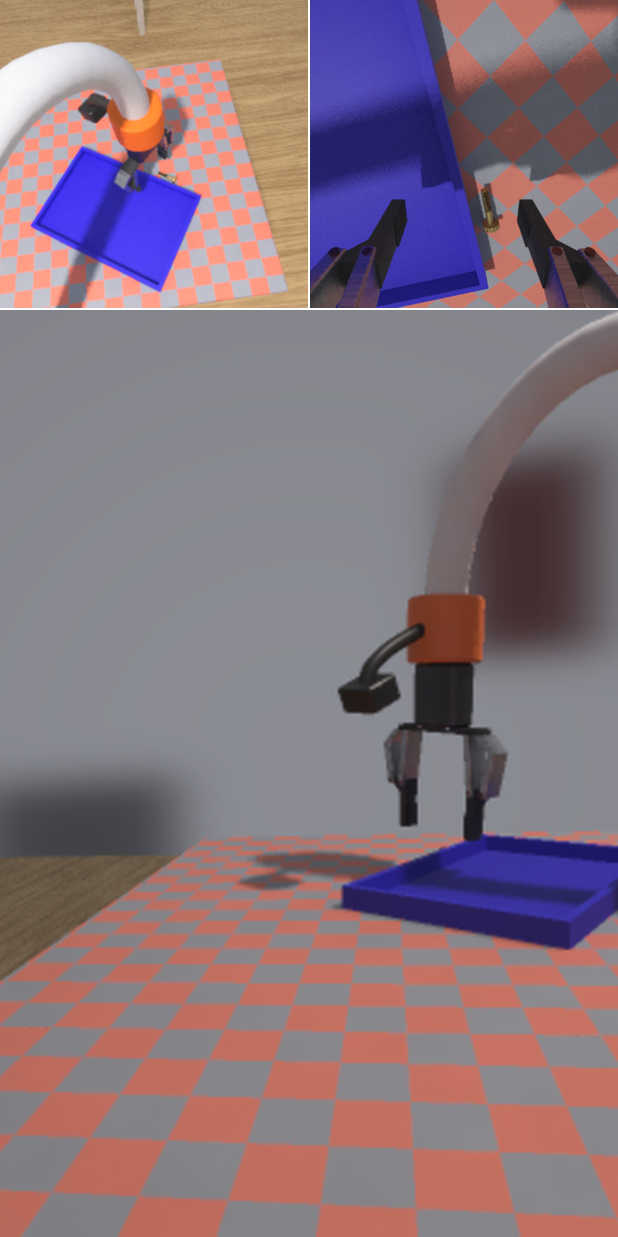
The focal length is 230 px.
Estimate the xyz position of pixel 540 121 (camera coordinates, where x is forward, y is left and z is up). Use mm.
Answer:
(171, -57, 24)

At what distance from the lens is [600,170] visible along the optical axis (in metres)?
0.19

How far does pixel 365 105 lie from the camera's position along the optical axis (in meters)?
0.15

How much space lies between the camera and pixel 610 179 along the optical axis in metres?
0.20

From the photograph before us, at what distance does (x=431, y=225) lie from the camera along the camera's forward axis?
197 mm

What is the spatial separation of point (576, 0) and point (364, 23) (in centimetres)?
13.0

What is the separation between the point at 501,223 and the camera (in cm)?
20.5

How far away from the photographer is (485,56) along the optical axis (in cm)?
15.1

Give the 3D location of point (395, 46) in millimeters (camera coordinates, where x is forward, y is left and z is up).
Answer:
(142, 43, 67)

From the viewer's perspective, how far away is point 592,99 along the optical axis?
16.8cm

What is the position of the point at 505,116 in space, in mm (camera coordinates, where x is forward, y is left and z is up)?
(168, -30, 27)

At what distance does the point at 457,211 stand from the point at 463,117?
3.15 inches

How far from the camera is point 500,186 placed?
0.19 metres

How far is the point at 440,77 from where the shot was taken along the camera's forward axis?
0.506 feet

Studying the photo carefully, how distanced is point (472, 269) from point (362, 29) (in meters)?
0.22
